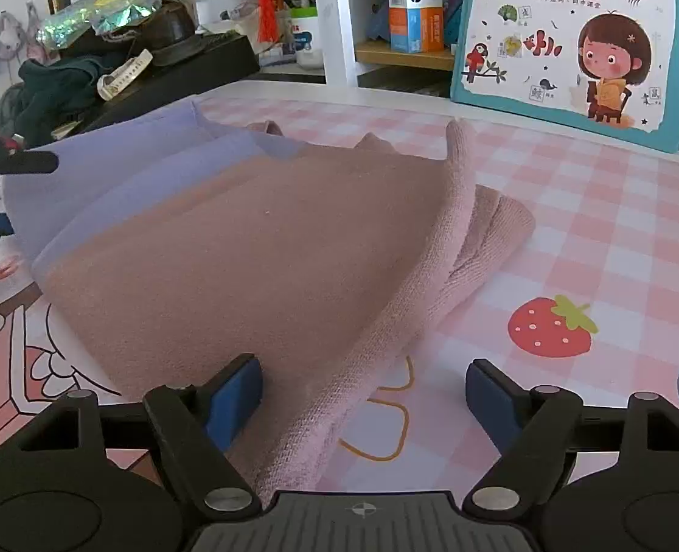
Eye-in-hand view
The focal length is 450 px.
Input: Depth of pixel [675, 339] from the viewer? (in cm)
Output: About 15.8 cm
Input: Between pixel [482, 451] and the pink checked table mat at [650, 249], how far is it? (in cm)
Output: About 16.1 cm
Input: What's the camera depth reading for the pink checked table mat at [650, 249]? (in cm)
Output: About 21.0 cm
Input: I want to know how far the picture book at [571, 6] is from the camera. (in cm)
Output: About 32.8 cm
